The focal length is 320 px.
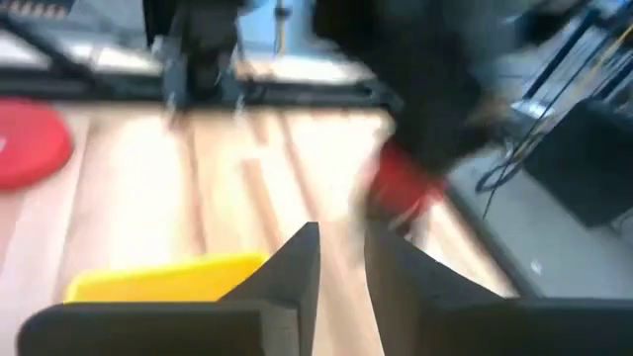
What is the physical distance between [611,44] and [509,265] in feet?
9.62

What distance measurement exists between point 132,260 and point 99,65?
386mm

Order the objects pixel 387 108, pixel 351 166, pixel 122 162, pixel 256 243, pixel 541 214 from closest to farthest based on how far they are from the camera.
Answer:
pixel 256 243 → pixel 122 162 → pixel 351 166 → pixel 387 108 → pixel 541 214

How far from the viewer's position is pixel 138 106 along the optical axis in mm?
505

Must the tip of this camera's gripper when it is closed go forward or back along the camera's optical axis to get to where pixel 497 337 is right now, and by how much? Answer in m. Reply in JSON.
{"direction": "back", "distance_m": 0.066}

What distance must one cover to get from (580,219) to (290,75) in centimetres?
229.9

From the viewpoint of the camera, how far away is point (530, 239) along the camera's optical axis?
5.969 feet

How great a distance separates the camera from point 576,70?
9.264ft

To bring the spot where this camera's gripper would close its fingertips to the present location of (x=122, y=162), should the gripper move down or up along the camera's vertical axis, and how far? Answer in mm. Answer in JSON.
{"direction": "up", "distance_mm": 41}

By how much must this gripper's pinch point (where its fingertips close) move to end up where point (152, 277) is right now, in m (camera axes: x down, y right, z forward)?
(0.063, -0.145, 0.157)

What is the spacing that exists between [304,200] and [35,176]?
31.9 centimetres

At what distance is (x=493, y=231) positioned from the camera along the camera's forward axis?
0.49m

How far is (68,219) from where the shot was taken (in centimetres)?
34.9

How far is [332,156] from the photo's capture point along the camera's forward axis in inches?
21.26

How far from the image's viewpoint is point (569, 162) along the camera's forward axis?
2.07 meters

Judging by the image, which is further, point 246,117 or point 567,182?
point 567,182

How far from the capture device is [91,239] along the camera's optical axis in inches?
13.35

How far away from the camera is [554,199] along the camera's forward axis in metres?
2.17

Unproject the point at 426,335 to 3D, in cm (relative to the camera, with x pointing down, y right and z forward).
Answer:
(3.0, 2.2, 6.2)

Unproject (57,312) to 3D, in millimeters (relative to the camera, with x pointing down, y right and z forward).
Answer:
(14, -27, 34)

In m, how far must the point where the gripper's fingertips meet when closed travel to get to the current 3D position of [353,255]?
0.31

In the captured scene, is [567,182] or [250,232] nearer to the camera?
[250,232]

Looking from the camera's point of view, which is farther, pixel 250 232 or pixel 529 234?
pixel 529 234

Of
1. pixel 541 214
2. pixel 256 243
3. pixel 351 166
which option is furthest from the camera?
pixel 541 214

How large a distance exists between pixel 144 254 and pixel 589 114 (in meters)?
2.51

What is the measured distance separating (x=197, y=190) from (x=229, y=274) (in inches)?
6.45

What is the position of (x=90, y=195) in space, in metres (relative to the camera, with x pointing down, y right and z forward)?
(0.018, -0.265, 0.376)
